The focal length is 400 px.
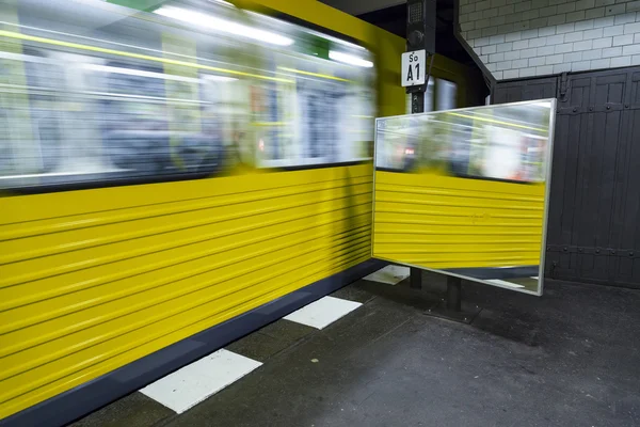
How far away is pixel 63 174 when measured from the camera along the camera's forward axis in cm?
191

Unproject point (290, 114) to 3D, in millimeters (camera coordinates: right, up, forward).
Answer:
(-232, 781, 3184)

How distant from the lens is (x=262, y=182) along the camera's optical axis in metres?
2.97

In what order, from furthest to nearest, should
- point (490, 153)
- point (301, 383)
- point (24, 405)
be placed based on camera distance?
1. point (490, 153)
2. point (301, 383)
3. point (24, 405)

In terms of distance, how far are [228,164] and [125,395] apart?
1488 mm

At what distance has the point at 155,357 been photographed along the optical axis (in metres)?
2.37

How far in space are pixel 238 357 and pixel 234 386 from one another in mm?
332

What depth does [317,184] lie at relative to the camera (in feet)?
11.5

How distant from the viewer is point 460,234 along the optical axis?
305cm

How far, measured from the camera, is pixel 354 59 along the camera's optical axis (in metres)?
3.80

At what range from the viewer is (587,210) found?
13.0ft

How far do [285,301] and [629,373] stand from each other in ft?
7.59

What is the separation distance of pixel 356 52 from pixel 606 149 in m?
2.54

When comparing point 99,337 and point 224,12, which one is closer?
point 99,337

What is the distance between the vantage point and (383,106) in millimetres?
4207

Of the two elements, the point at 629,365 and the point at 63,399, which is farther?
the point at 629,365

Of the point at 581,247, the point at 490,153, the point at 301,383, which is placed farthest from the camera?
the point at 581,247

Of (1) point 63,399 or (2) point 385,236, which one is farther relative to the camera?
(2) point 385,236

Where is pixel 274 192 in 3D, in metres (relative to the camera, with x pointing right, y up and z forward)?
(-0.35, 0.16, 3.09)

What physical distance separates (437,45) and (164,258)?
7.03m

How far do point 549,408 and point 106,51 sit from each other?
292cm

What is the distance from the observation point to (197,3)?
2469 mm

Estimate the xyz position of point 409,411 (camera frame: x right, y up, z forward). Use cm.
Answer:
(46, -102, 207)
